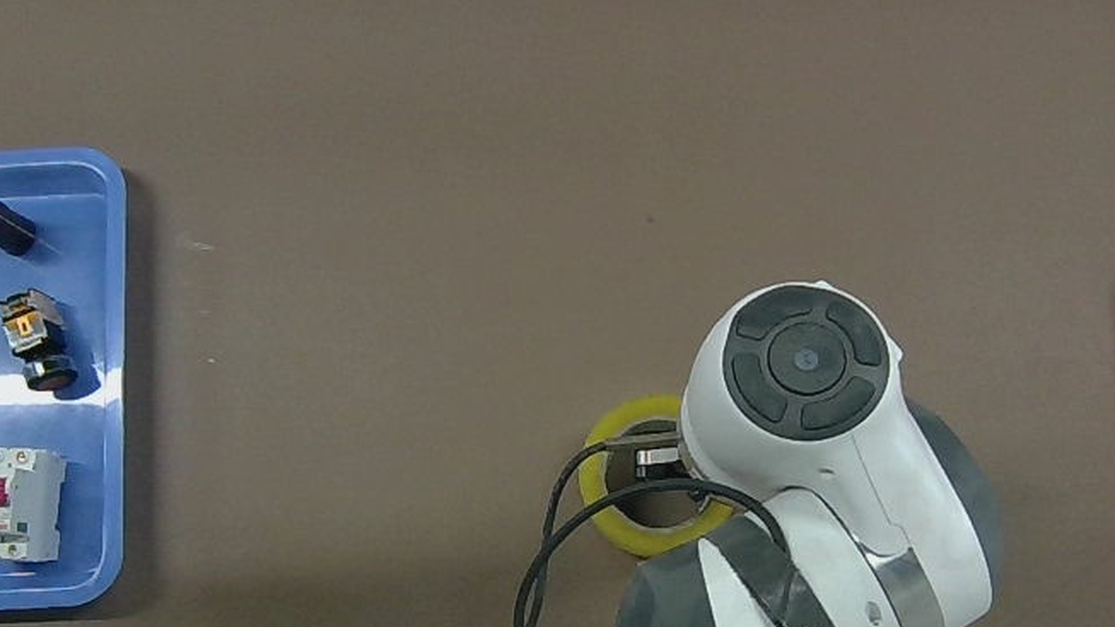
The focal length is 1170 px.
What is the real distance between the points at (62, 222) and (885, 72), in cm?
63.0
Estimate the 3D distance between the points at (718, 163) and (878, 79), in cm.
13.8
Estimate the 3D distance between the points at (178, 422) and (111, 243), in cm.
14.1
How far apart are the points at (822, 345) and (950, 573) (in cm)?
11.4
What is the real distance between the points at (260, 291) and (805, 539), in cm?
54.0
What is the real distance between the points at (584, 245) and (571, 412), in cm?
12.8
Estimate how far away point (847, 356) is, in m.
0.48
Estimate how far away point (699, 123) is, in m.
0.89
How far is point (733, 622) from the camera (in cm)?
49.4
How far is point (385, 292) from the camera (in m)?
0.87
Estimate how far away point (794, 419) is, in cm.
47.3
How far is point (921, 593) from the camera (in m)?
0.50
